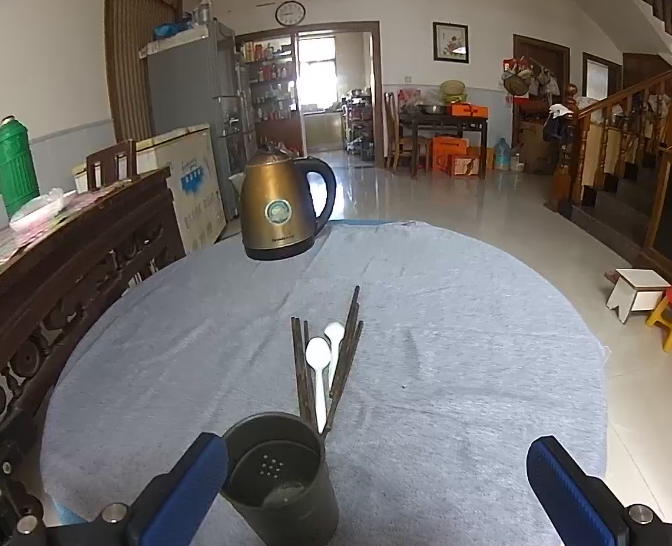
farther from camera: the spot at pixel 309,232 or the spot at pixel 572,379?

the spot at pixel 309,232

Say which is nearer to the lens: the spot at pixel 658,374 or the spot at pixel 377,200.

the spot at pixel 658,374

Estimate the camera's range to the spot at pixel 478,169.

13.9 feet

